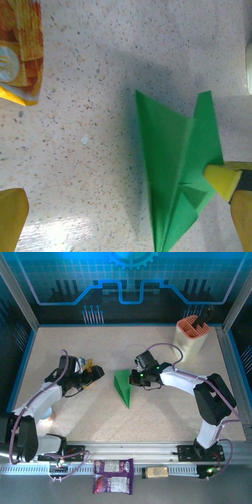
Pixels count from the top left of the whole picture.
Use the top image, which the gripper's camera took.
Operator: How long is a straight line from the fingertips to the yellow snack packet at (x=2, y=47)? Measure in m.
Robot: approximately 0.112 meters
